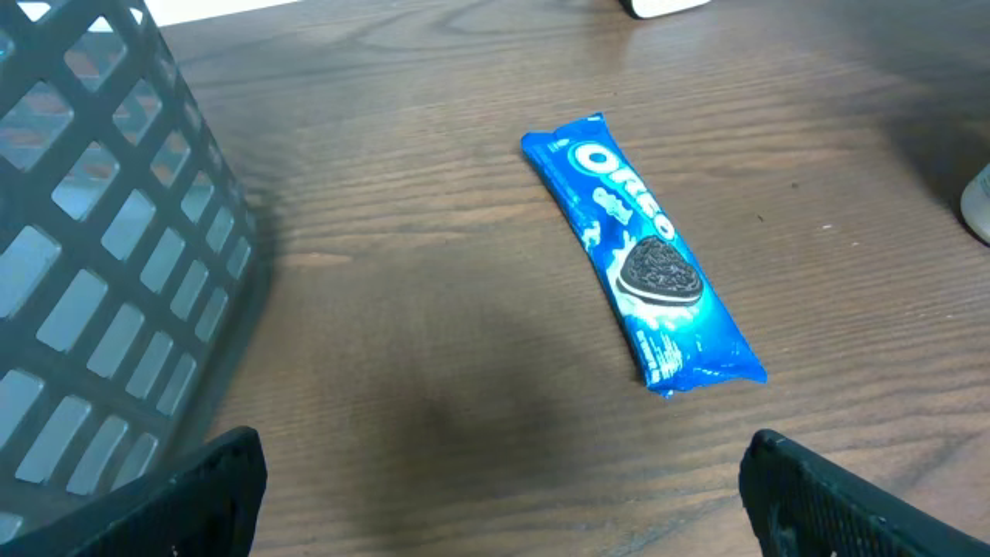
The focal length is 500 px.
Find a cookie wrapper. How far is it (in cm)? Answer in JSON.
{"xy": [692, 353], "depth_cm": 24.1}
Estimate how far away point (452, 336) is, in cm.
28.2
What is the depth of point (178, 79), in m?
0.208
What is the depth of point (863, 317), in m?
0.270
